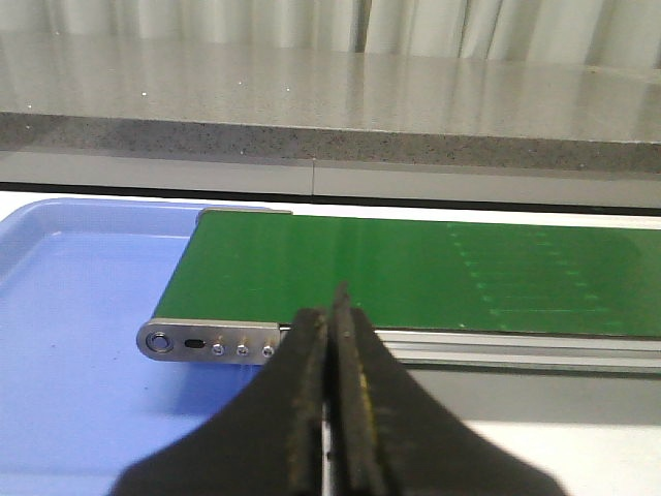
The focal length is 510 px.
camera distance: pixel (238,200) less than pixel (116,206)? Yes or no?
No.

If I drew a straight line from pixel (238,200) to pixel (465,306), how long would it be?
Somewhere around 0.375 metres.

please estimate depth for pixel (409,171)
Approximately 0.613 metres.

How far is pixel (598,237) from where the picture was taken?
Its depth is about 0.429 metres.

what is distance of pixel (465,306) to the camera
Around 0.327 metres.

Give me the direct distance from pixel (598,237) to pixel (432,132).
Around 0.224 metres, point to point.

please estimate depth for pixel (564,16)
It's 1.099 metres away.

